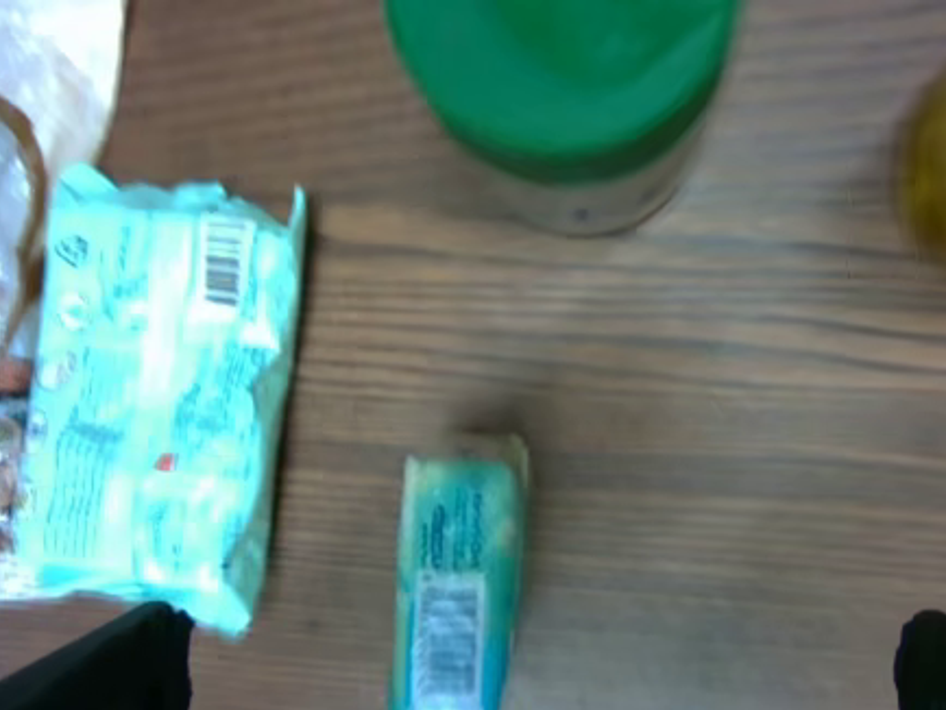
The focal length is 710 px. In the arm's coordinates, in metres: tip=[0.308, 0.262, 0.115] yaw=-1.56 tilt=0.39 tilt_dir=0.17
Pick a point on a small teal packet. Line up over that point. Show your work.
Small teal packet: pixel (467, 482)
Going straight down, the gripper lands at: (588, 488)
Error right in the picture ≈ -0.026 m
Error up in the picture ≈ 0.009 m
Picture right, in the arm's axes = (cos(yaw), sin(yaw)) = (cos(-1.56), sin(-1.56)) = (0.011, -1.000)
Picture up, in the arm's axes = (-sin(yaw), cos(yaw)) = (1.000, 0.011)
Move = error right * picture right + error up * picture up = -0.026 * (0.011, -1.000) + 0.009 * (1.000, 0.011) = (0.009, 0.026) m
Goal = tip + move = (0.308, 0.262) + (0.009, 0.026) = (0.317, 0.288) m
Distance to move = sqrt(0.009^2 + 0.026^2) = 0.028 m
Already lined up (within 0.02 m)? 0.028 >= 0.02, so no
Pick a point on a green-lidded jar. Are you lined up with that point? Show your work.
Green-lidded jar: pixel (569, 83)
Going straight down, the gripper lands at: (588, 488)
Error right in the picture ≈ -0.001 m
Error up in the picture ≈ 0.088 m
Picture right, in the arm's axes = (cos(yaw), sin(yaw)) = (cos(-1.56), sin(-1.56)) = (0.011, -1.000)
Picture up, in the arm's axes = (-sin(yaw), cos(yaw)) = (1.000, 0.011)
Move = error right * picture right + error up * picture up = -0.001 * (0.011, -1.000) + 0.088 * (1.000, 0.011) = (0.088, 0.002) m
Goal = tip + move = (0.308, 0.262) + (0.088, 0.002) = (0.396, 0.264) m
Distance to move = sqrt(0.088^2 + 0.002^2) = 0.088 m
Lined up (within 0.02 m)? 0.088 >= 0.02, so no
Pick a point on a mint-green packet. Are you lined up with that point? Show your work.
Mint-green packet: pixel (171, 273)
Going straight down, the gripper lands at: (588, 488)
Error right in the picture ≈ -0.119 m
Error up in the picture ≈ 0.062 m
Picture right, in the arm's axes = (cos(yaw), sin(yaw)) = (cos(-1.56), sin(-1.56)) = (0.011, -1.000)
Picture up, in the arm's axes = (-sin(yaw), cos(yaw)) = (1.000, 0.011)
Move = error right * picture right + error up * picture up = -0.119 * (0.011, -1.000) + 0.062 * (1.000, 0.011) = (0.061, 0.120) m
Goal = tip + move = (0.308, 0.262) + (0.061, 0.120) = (0.369, 0.382) m
Distance to move = sqrt(0.061^2 + 0.120^2) = 0.135 m
Lined up (within 0.02 m)? 0.135 >= 0.02, so no
